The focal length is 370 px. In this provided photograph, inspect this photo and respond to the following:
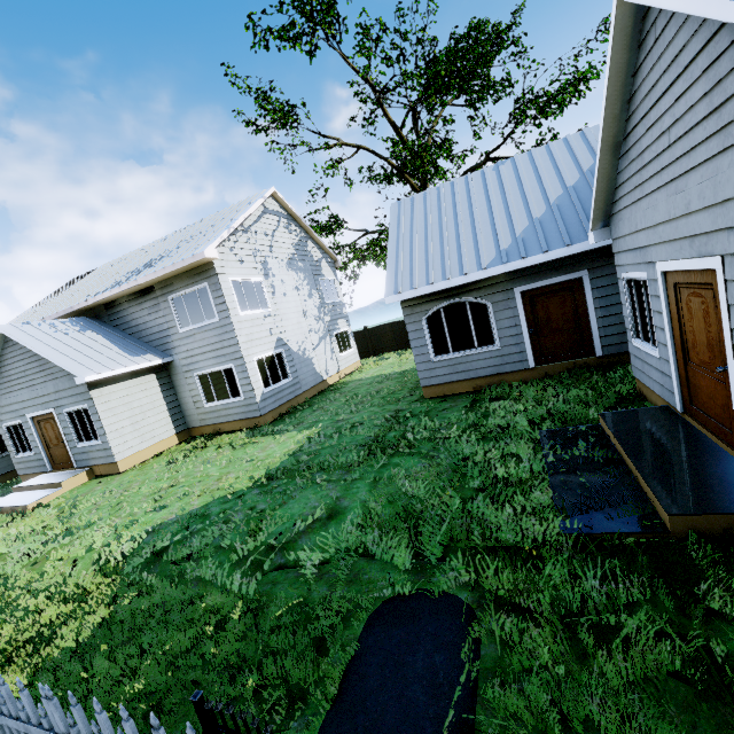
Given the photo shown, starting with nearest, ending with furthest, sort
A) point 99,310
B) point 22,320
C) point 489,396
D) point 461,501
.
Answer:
point 461,501, point 489,396, point 99,310, point 22,320

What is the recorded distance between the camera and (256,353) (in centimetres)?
1388

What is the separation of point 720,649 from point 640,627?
498 mm

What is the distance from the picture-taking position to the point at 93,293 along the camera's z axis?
14680 millimetres

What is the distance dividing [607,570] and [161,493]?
9605 millimetres

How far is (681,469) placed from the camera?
429 cm

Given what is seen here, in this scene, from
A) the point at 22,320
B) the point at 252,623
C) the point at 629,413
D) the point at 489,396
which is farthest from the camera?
the point at 22,320

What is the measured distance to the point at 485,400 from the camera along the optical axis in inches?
372

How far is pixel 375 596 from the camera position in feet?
14.3

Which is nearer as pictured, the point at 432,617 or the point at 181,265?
the point at 432,617

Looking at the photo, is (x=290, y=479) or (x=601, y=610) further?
(x=290, y=479)

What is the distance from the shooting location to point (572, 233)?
898 centimetres

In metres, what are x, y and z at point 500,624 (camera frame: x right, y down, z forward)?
(1.26, 2.43, 3.47)

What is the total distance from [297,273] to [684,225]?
50.7 feet

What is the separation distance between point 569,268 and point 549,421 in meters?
4.43

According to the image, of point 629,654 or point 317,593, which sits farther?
point 317,593

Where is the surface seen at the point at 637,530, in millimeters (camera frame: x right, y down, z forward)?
(2820, 1706, 3832)

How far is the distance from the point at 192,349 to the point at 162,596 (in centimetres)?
1021

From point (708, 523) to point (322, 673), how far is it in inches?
158

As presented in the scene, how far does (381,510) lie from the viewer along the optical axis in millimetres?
5934

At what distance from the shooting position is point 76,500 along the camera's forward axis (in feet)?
35.4

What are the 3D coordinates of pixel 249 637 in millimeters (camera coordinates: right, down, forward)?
(-1346, 3093, 4203)

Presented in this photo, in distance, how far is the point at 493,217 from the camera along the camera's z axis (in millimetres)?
10562
